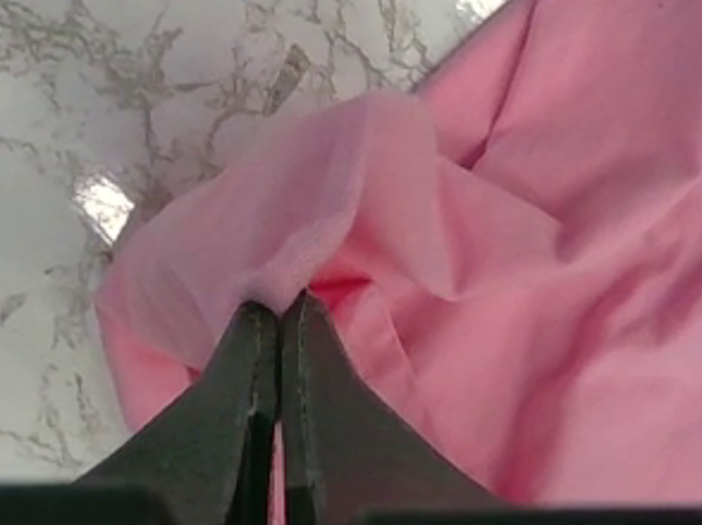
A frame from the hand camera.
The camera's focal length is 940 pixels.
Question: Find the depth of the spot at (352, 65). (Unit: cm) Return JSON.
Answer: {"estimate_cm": 32.4}

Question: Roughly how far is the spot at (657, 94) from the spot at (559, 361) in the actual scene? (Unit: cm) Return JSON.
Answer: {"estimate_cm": 10.3}

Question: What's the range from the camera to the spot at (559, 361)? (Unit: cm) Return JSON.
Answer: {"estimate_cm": 35.3}

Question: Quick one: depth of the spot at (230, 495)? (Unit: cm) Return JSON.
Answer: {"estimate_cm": 7.6}

